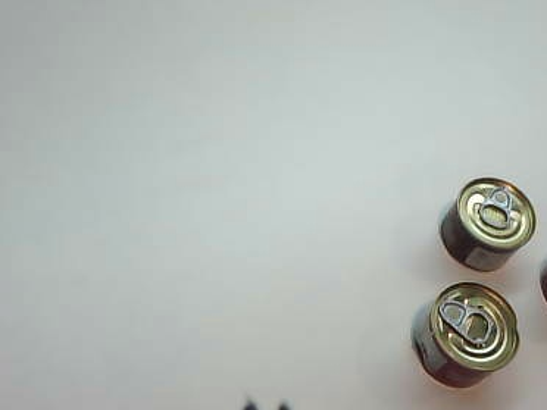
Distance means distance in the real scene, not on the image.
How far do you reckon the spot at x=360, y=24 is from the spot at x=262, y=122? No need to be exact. The actual distance between the spot at x=360, y=24 and the spot at x=262, y=122 is close to 14 cm.
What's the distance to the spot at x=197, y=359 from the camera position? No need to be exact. The camera is separated from the spot at x=197, y=359 by 40 cm.
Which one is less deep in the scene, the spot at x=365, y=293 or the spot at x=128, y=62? Of the spot at x=365, y=293 and the spot at x=128, y=62, the lower depth value goes to the spot at x=365, y=293.
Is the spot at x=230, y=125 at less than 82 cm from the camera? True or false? True
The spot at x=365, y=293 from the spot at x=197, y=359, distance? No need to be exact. distance from the spot at x=365, y=293 to the spot at x=197, y=359 is roughly 11 cm
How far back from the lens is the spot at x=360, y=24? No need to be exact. From the viewpoint of this photo, the spot at x=360, y=24 is 55 cm away.
